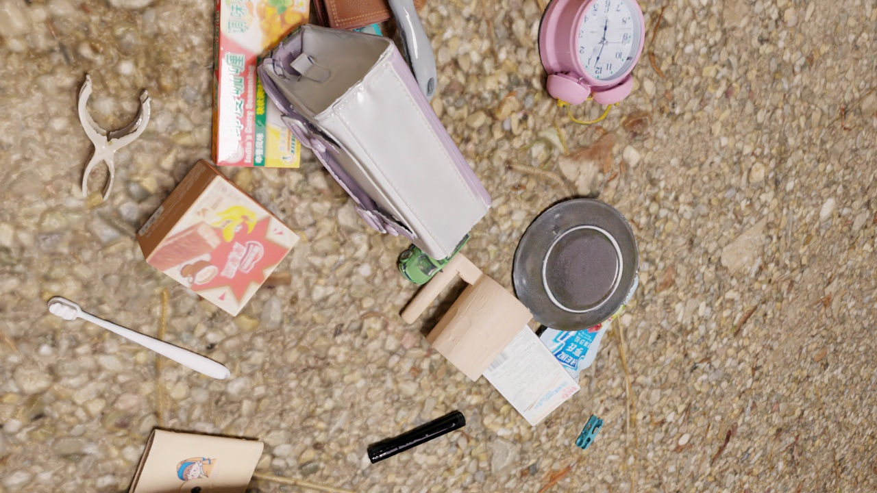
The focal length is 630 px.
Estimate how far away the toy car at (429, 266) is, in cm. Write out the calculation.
Opposite edges: (411, 282), (468, 234)
Physical span: about 8.5 cm
Span in the image = sqrt((468 - 411)^2 + (282 - 234)^2) = 75 px
Depth = focal length * physical span / span in the image = 630 * 8.5 / 75 = 71.4 cm
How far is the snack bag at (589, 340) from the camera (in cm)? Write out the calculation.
Opposite edges: (550, 351), (639, 277)
Physical span: about 15.8 cm
Span in the image = sqrt((639 - 550)^2 + (351 - 277)^2) = 116 px
Depth = focal length * physical span / span in the image = 630 * 15.8 / 116 = 85.8 cm
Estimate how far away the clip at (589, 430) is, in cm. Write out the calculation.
Opposite edges: (598, 417), (580, 448)
Physical span: about 5.5 cm
Span in the image = sqrt((598 - 580)^2 + (448 - 417)^2) = 36 px
Depth = focal length * physical span / span in the image = 630 * 5.5 / 36 = 96.2 cm
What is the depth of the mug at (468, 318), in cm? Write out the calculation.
Opposite edges: (429, 281), (504, 349)
Physical span: about 11.9 cm
Span in the image = sqrt((504 - 429)^2 + (349 - 281)^2) = 101 px
Depth = focal length * physical span / span in the image = 630 * 11.9 / 101 = 74.2 cm
